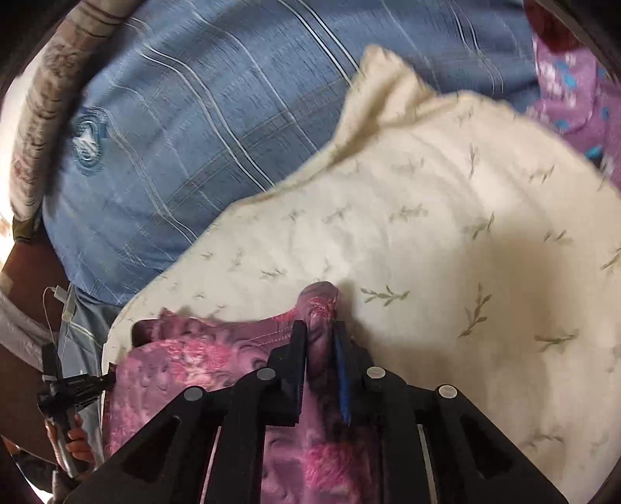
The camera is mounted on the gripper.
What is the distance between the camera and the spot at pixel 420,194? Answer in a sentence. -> From the look of it, the spot at pixel 420,194 is 5.8 in from the camera.
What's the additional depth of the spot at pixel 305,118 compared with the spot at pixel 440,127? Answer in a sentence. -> The offset in depth of the spot at pixel 305,118 relative to the spot at pixel 440,127 is 2.6 in.
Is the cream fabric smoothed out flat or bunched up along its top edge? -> Bunched up along its top edge
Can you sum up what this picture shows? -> A black two-fingered gripper is pinching a raised fold of maroon floral fabric, with cream and blue cloth lying beyond it.
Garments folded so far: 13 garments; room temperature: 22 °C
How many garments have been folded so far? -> So far, 13 garments have been folded.
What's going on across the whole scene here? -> Several fabrics fill the view: a maroon floral one in front, a cream one with small leafy sprigs in the middle, and a blue one with pale stripes behind. Black gripper jaws hold a bit of the maroon fabric at the bottom. At the left edge, a hand is holding another black gripper-like device.
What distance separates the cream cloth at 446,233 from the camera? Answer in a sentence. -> The cream cloth at 446,233 has a depth from the camera of 4.9 in.
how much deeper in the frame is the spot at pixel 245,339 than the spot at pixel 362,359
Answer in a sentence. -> The depth of the spot at pixel 245,339 exceeds that of the spot at pixel 362,359 by 2.3 in.
